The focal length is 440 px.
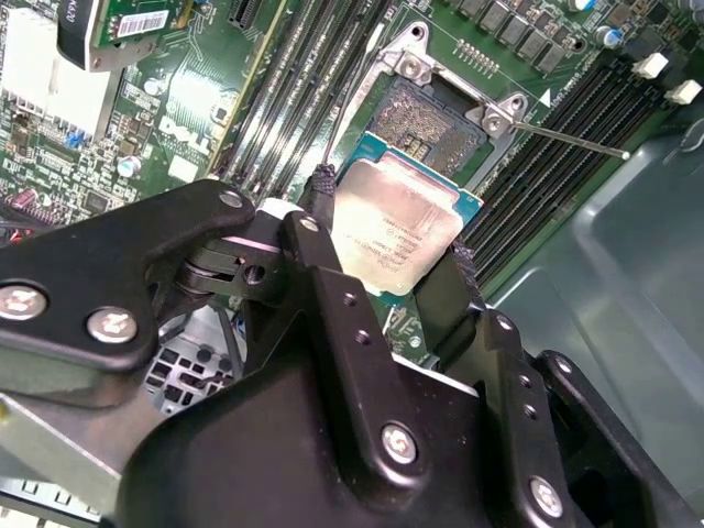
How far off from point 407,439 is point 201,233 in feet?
0.187

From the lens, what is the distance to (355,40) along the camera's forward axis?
18.7 centimetres

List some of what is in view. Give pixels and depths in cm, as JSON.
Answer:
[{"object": "cpu", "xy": [402, 235], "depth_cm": 14.4}]

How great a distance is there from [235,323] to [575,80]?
0.219m

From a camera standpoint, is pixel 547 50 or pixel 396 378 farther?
pixel 547 50

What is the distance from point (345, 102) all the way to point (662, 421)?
175 millimetres

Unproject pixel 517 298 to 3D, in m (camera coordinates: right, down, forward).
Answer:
(0.092, 0.020, 0.240)

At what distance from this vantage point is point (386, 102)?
20.1cm

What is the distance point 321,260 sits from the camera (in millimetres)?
98

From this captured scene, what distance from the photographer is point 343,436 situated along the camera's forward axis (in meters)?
0.063

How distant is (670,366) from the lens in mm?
148

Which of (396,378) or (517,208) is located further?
(517,208)

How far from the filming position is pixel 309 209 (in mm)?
124

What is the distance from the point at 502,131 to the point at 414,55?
53 mm

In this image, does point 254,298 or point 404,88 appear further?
point 404,88

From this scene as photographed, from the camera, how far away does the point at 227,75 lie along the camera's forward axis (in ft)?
0.657

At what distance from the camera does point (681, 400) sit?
0.459 feet

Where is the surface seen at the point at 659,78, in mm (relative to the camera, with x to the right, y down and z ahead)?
(127, -75, 177)
